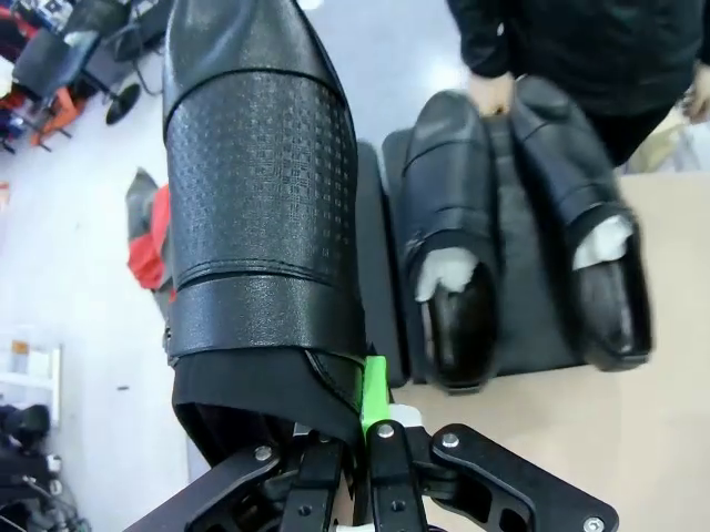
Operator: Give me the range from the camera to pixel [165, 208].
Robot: About 751mm.
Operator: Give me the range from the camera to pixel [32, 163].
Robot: About 2683mm.
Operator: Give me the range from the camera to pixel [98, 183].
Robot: About 2187mm.
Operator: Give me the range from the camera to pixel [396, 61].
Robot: About 1724mm.
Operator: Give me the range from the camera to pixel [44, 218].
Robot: About 2330mm.
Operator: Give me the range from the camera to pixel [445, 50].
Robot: About 1665mm.
